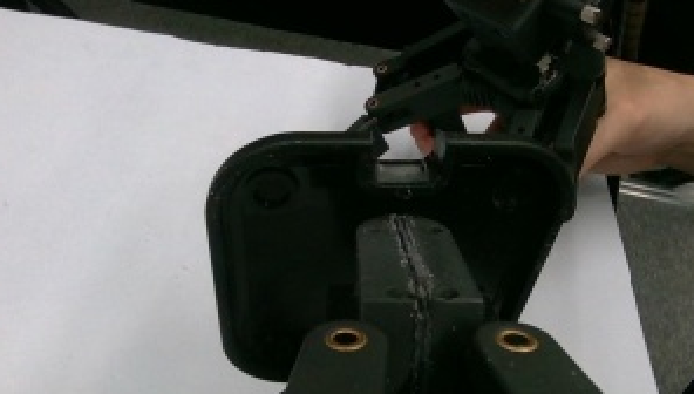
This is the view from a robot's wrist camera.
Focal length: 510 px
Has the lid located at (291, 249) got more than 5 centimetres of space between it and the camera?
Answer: Yes
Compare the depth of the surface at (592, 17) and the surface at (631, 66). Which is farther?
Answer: The surface at (631, 66)
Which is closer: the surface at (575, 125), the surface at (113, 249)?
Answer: The surface at (575, 125)
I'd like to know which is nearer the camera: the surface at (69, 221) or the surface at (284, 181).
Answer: The surface at (284, 181)
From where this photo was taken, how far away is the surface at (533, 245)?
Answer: 9.8 centimetres
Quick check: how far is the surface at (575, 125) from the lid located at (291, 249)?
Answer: 15.5 centimetres
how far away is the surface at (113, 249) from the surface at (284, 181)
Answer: 20.9 centimetres
